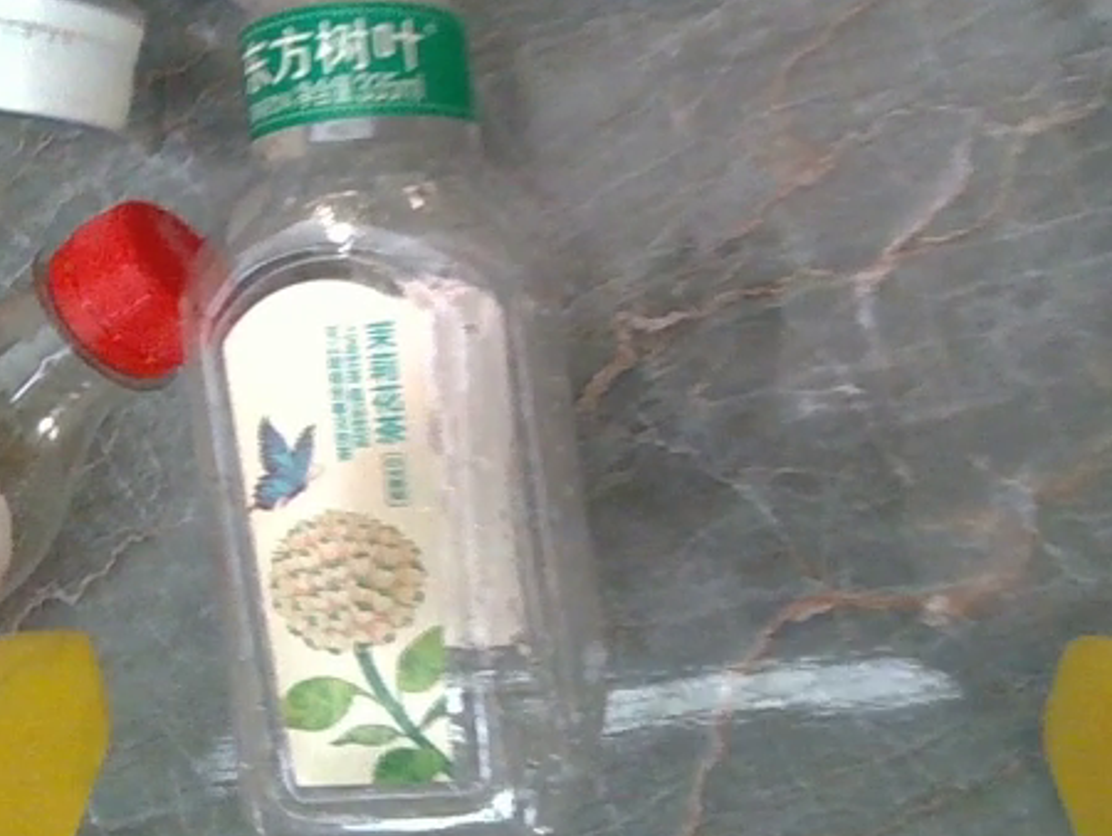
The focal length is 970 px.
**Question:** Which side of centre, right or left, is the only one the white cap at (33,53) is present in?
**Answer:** Left

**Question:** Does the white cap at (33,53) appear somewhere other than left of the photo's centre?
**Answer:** No

